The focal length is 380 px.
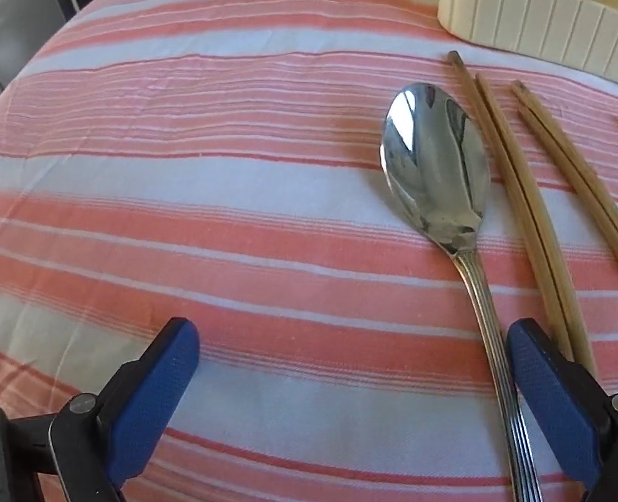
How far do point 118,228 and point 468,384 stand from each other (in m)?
0.141

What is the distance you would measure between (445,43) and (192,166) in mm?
155

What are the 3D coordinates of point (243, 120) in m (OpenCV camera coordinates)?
(-0.031, -0.059, 0.168)

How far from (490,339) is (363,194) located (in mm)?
69

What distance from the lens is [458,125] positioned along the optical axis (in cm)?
13.0

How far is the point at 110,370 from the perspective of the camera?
4.59 inches

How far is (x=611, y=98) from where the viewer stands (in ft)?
0.511

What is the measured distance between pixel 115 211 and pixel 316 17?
0.169m

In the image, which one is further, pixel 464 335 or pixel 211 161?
pixel 211 161

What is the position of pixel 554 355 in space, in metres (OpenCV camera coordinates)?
(0.062, 0.029, 0.082)

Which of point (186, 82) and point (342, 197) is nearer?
point (342, 197)

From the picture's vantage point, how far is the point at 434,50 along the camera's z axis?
18.5cm

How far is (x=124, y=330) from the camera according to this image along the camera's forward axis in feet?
0.405

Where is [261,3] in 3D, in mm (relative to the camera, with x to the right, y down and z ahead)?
(-38, -173, 231)

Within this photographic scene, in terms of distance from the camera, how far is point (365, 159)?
0.149m

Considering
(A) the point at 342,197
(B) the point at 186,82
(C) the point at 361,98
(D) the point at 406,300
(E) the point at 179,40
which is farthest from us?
(E) the point at 179,40

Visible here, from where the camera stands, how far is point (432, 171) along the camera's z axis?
0.126 metres

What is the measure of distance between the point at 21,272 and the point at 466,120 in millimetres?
202

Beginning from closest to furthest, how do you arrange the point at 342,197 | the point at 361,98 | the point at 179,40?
the point at 342,197 < the point at 361,98 < the point at 179,40

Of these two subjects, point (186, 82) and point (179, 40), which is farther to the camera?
point (179, 40)

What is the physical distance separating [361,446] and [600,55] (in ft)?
0.770

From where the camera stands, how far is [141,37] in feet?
0.756

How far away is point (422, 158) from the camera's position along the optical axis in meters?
0.127
